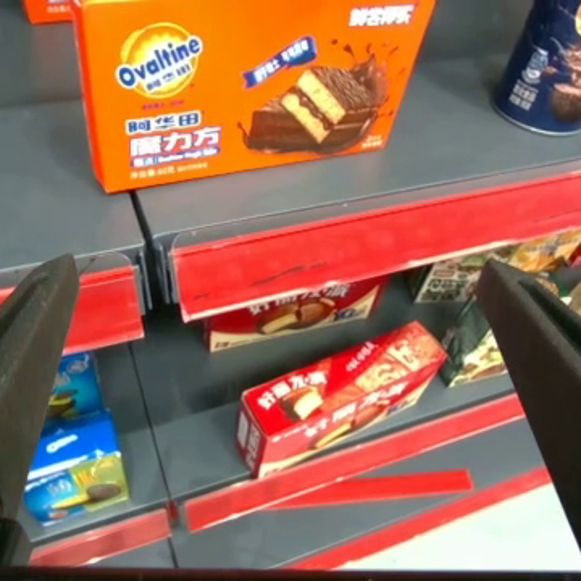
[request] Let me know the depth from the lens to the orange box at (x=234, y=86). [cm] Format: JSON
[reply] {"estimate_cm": 25.3}
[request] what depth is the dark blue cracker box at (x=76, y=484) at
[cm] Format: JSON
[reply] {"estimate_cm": 49.5}
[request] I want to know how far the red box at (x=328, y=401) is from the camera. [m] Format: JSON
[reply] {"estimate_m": 0.539}
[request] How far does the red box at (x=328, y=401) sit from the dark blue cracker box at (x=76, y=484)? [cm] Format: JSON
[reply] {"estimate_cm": 25.8}
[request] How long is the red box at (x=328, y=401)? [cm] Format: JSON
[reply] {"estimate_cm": 24.7}
